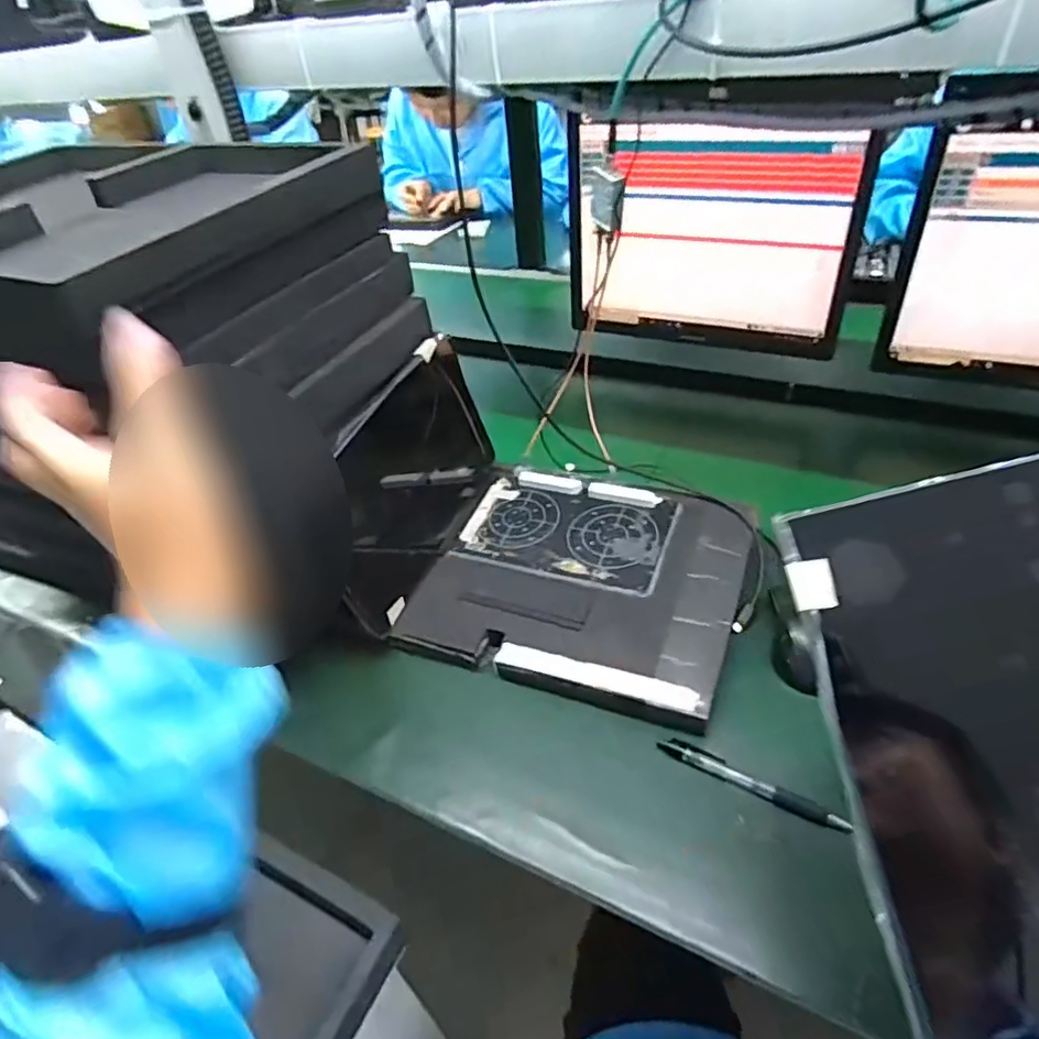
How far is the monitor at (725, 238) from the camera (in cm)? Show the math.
Edge pixels: (571, 236), (860, 236)
Actual span across the view ≈ 38.3 cm
Span in the image = 860 - 571 = 289 px
Focal length ≈ 660 px
Depth = focal length * actual span / span in the image = 660 * 38.3 / 289 = 87.5 cm
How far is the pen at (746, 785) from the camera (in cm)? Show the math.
Edge pixels: (659, 741), (853, 831)
Actual span across the view ≈ 16.1 cm
Span in the image = sqrt((853 - 659)^2 + (831 - 741)^2) = 214 px
Depth = focal length * actual span / span in the image = 660 * 16.1 / 214 = 49.7 cm
